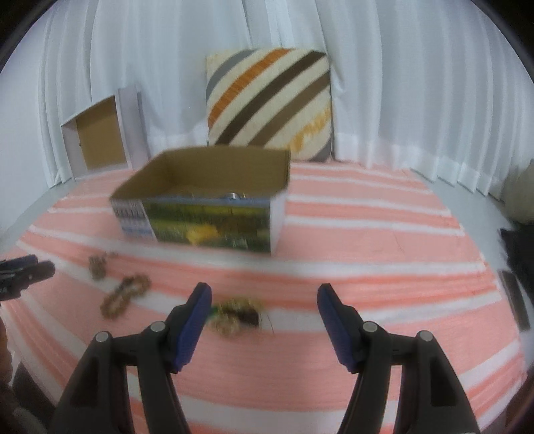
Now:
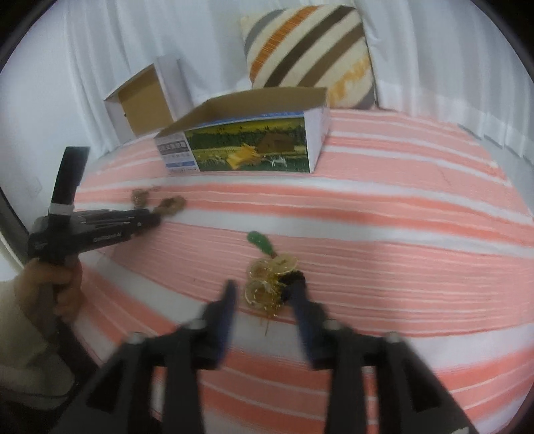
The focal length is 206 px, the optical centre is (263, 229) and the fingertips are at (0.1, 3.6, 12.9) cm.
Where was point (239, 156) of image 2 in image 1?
[199, 233]
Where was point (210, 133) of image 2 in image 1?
[169, 208]
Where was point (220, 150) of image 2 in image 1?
[179, 224]
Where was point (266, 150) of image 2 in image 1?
[228, 232]
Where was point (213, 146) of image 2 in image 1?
[172, 219]
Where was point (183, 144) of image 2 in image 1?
[140, 213]
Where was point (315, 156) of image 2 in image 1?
[276, 238]
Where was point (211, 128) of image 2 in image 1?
[171, 203]
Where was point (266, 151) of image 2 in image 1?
[228, 233]
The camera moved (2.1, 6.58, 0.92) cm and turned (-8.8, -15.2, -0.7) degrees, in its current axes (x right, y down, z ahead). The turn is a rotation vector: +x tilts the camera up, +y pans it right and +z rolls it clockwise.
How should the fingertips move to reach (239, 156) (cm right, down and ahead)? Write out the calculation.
Match in image 1: (199, 233)
Lens distortion: too large to triangulate
Depth ~ 27.6 cm
Right of the camera ~ -3.4 cm
Down from the camera ~ -10.3 cm
From the fingertips = (right, down, depth) - fingertips = (-3.4, -10.3, 27.6) - (0.1, 3.6, 12.9) = (-3.5, -13.9, 14.7) cm
Is that point where the fingertips would close? no
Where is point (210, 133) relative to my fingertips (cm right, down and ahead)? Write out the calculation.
Match in image 1: (169, 208)
Lens distortion: too large to triangulate
Depth ~ 25.9 cm
Right of the camera ~ -7.5 cm
Down from the camera ~ -13.5 cm
From the fingertips = (right, down, depth) - fingertips = (-7.5, -13.5, 25.9) - (0.1, 3.6, 12.9) = (-7.6, -17.1, 13.0) cm
Is that point where the fingertips would close? no
